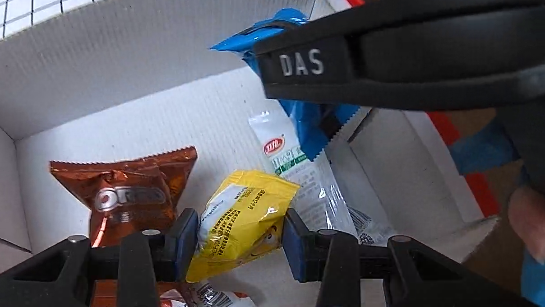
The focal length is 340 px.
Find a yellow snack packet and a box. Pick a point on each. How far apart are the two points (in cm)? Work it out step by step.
Yellow snack packet: at (241, 220), depth ≈ 12.7 cm
Box: at (116, 78), depth ≈ 23.6 cm
Offset in the image plane ≈ 11.9 cm
Depth offset = 23.6 - 12.7 = 10.9 cm
Distance = √(offset in the image plane² + depth offset²) = √(11.9² + 10.9²) = 16.1 cm
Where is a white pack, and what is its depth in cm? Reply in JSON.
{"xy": [319, 202], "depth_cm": 19.9}
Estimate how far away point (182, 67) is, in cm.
25.8
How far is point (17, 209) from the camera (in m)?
0.20
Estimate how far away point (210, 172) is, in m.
0.24
